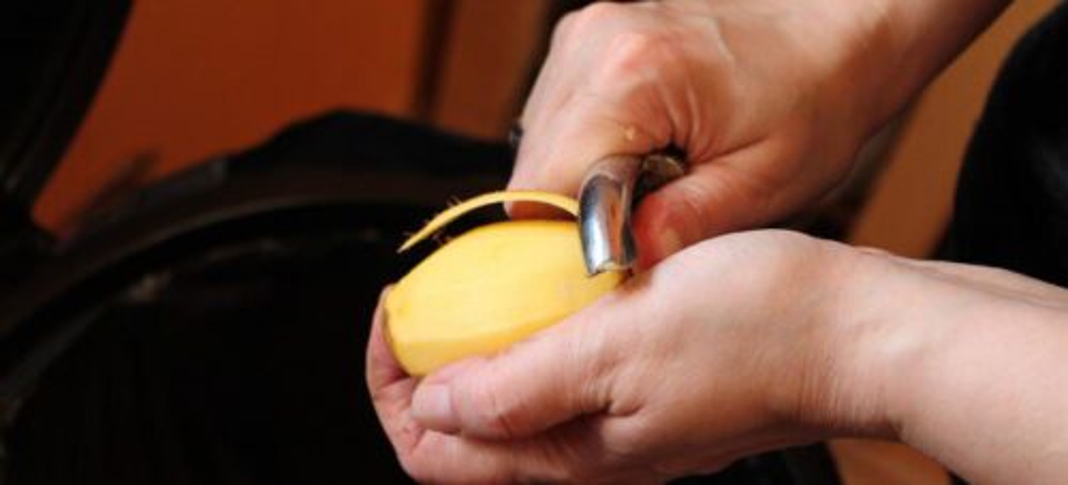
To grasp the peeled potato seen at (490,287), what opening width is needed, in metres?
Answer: Around 0.048 metres across.
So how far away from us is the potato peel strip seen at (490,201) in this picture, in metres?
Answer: Depth: 0.537 metres.
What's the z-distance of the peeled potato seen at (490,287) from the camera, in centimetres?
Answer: Approximately 51.7 centimetres.
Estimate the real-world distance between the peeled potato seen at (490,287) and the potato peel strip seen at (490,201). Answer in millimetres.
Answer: It's about 34 millimetres.
